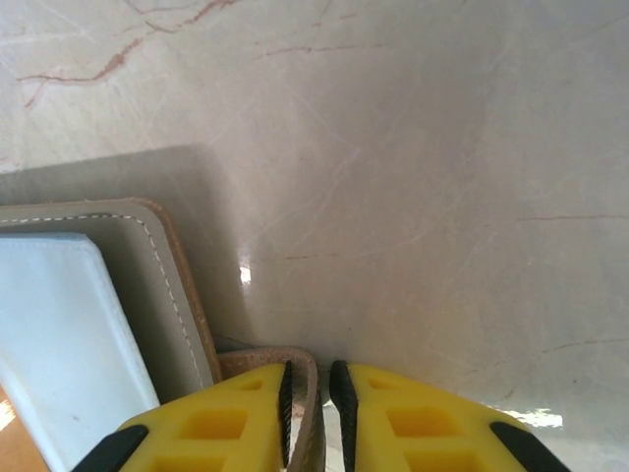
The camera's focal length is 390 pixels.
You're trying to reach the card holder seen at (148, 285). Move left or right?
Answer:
left
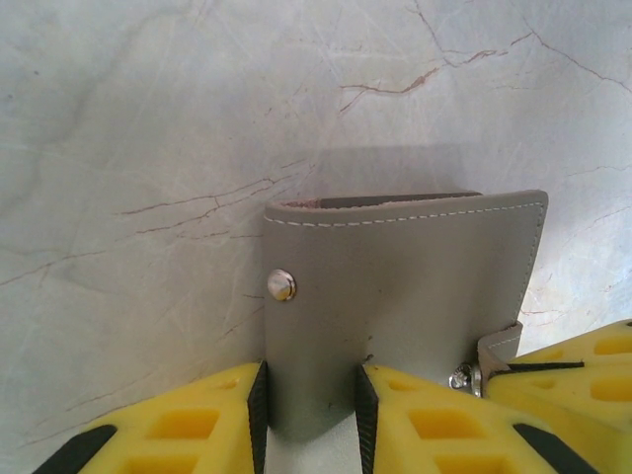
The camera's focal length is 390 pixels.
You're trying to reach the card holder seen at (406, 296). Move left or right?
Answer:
right
